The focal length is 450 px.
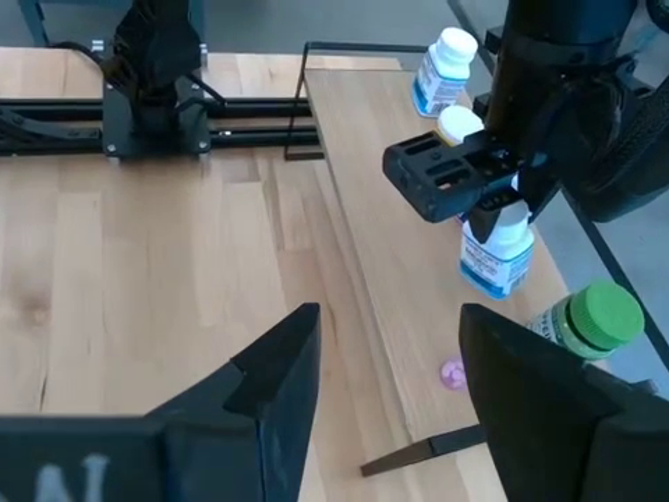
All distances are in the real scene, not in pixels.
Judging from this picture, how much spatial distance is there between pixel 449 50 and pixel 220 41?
5.501 feet

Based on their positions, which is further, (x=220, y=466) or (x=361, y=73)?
(x=361, y=73)

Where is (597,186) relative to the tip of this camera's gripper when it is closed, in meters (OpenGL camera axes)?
(0.116, 0.049, -0.107)

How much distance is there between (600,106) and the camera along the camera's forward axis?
0.692 ft

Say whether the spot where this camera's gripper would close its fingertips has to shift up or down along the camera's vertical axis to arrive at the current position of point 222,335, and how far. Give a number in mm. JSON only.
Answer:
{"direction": "down", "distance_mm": 72}

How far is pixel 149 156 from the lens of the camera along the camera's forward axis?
578mm

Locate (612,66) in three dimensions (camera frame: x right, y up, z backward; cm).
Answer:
(13.8, 9.2, -21.6)

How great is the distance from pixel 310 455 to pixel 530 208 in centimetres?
30.9

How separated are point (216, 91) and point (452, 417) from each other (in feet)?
1.808

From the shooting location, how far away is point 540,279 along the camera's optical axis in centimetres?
41.5

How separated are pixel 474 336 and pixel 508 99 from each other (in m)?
0.184

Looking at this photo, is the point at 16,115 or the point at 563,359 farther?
the point at 16,115

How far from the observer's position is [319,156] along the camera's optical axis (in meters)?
0.634

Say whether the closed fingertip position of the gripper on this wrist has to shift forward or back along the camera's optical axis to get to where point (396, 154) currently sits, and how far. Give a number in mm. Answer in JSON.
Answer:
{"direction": "forward", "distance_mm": 138}

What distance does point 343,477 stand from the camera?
17.12 inches

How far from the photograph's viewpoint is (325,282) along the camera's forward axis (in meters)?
0.538

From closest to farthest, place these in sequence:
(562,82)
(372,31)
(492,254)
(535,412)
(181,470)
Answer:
(181,470) → (535,412) → (562,82) → (492,254) → (372,31)

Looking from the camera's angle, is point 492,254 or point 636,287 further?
point 636,287

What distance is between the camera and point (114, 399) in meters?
0.429

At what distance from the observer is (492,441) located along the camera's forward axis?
3.38 inches

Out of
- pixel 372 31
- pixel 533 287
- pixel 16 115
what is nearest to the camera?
pixel 533 287

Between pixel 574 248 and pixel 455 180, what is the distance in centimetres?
166.6

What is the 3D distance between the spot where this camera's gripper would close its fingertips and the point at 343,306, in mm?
420

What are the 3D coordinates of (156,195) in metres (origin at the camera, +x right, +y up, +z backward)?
(-0.217, 0.068, -0.552)

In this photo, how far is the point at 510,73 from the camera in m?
0.226

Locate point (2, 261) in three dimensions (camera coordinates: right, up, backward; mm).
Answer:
(-349, -11, -475)

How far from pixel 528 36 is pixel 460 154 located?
2.56 inches
